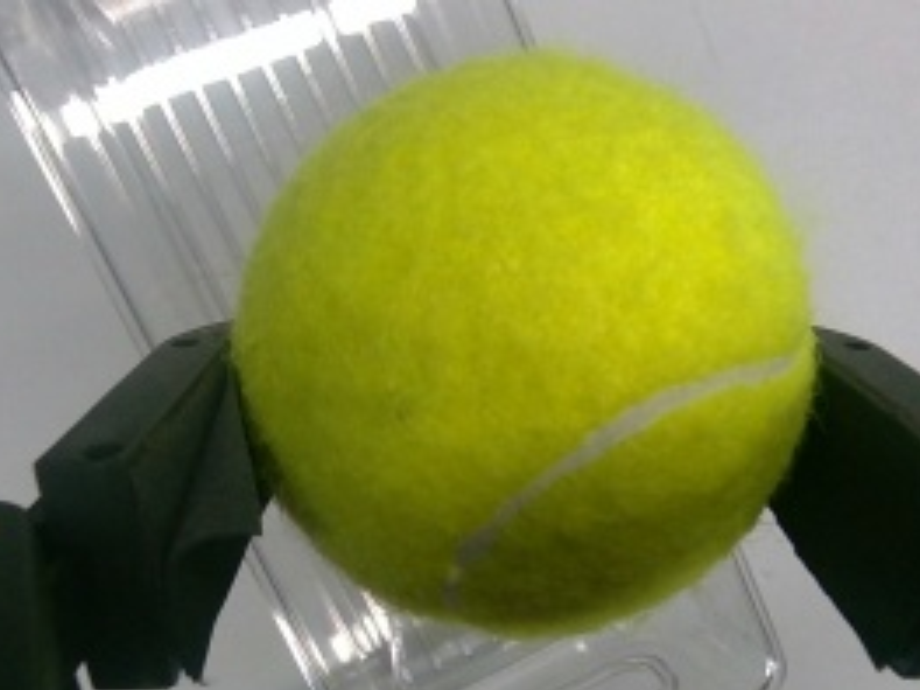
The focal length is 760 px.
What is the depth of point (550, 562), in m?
0.066
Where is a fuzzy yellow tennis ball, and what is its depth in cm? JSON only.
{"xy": [522, 341], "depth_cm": 5.8}
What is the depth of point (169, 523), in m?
0.078
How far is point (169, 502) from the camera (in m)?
0.078
